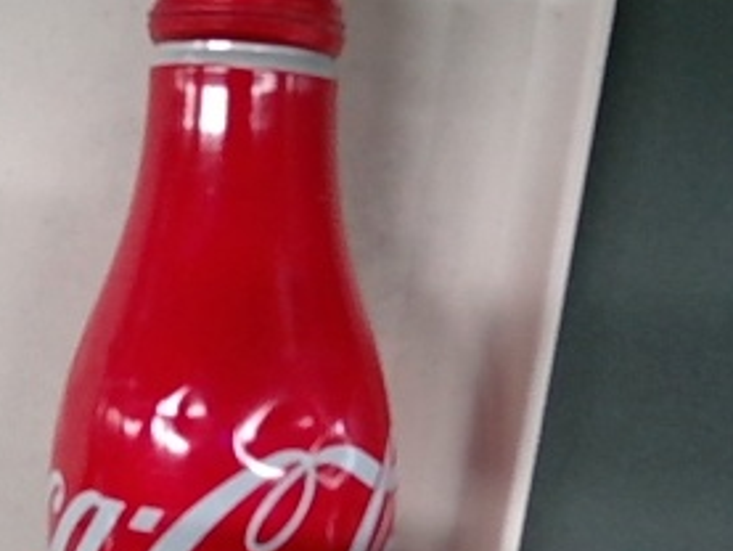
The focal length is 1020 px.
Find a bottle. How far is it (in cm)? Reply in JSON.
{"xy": [220, 494], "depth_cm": 14.0}
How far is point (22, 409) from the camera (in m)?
0.19
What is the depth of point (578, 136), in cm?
18.0
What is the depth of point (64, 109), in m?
0.19
